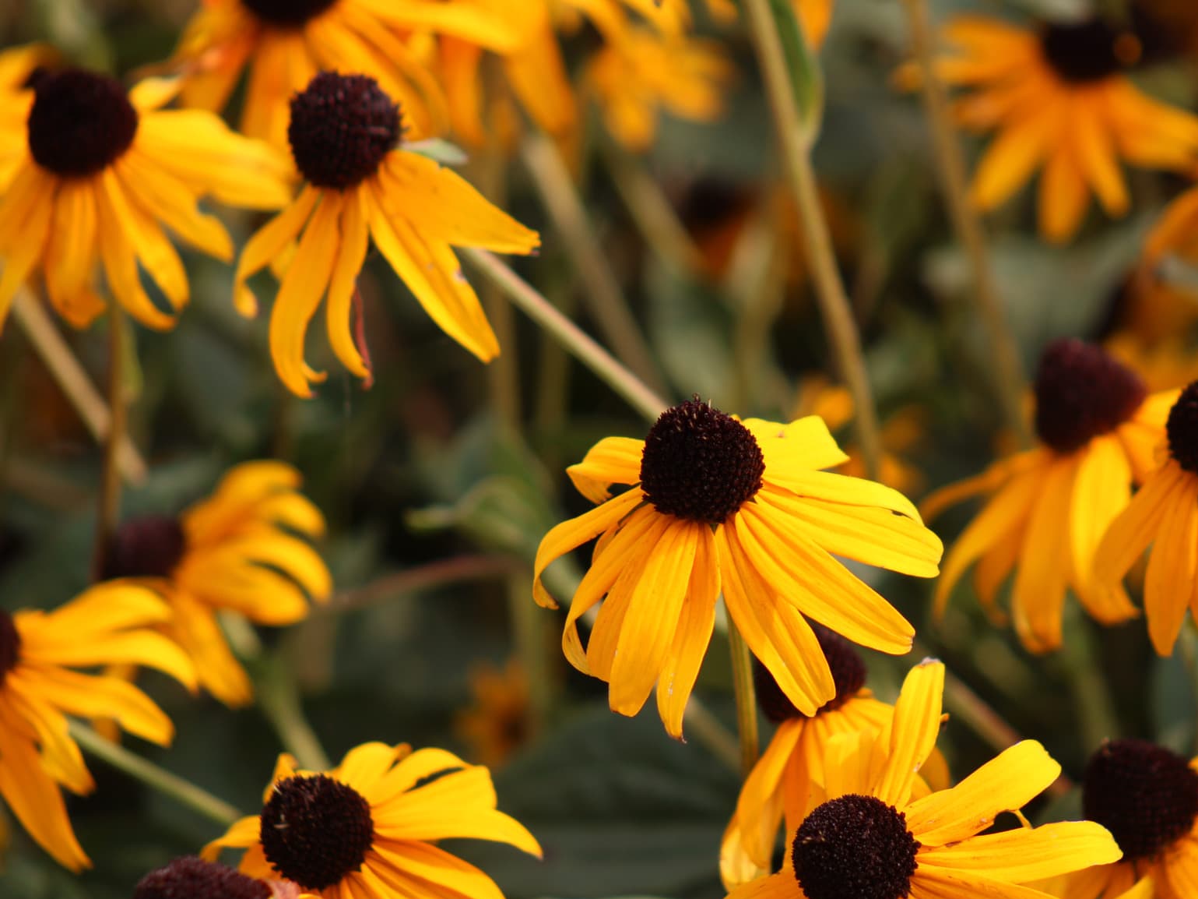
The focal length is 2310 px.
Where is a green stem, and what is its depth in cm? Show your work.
Location: (568, 335)
Edge pixels: (464, 247), (658, 413)
Span in pixels = √((658 − 464)² + (413 − 247)²) = 255 px
Physical span ≈ 4.0 cm
Depth = focal length × physical span / span in pixels = 2310 × 4.0 / 255 = 36.2 cm
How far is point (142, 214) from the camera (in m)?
0.389
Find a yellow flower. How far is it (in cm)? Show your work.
Location: (734, 552)
Edge pixels: (537, 572), (934, 537)
Span in pixels = √((934 − 537)² + (572 − 537)²) = 399 px
Physical span ≈ 5.5 cm
Depth = focal length × physical span / span in pixels = 2310 × 5.5 / 399 = 31.8 cm
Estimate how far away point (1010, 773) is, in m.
0.310
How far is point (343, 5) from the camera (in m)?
0.414
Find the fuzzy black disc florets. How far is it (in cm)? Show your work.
Location: (700, 463)
Edge pixels: (644, 440), (758, 488)
Span in pixels = √((758 − 644)² + (488 − 440)²) = 124 px
Physical span ≈ 1.7 cm
Depth = focal length × physical span / span in pixels = 2310 × 1.7 / 124 = 31.7 cm
